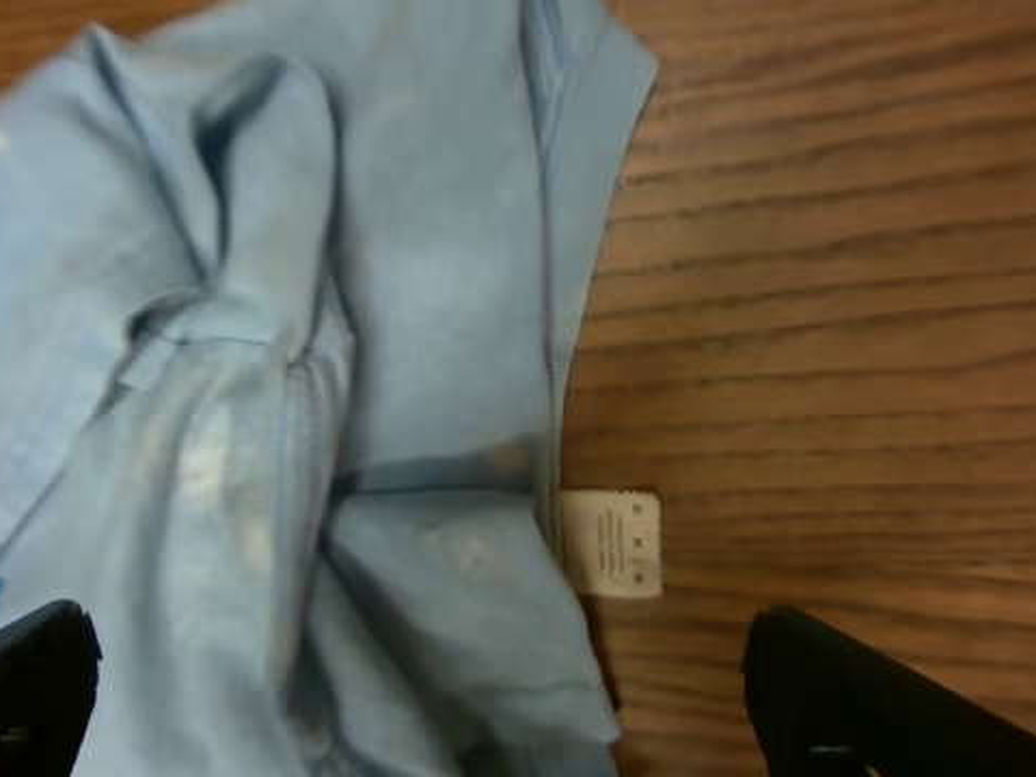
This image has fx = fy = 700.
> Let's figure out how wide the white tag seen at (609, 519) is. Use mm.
About 23mm.
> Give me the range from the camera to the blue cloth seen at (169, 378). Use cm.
About 19.8cm.
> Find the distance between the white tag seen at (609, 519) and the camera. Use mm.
About 176mm.
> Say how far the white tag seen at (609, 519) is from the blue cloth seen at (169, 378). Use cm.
About 12.6cm.
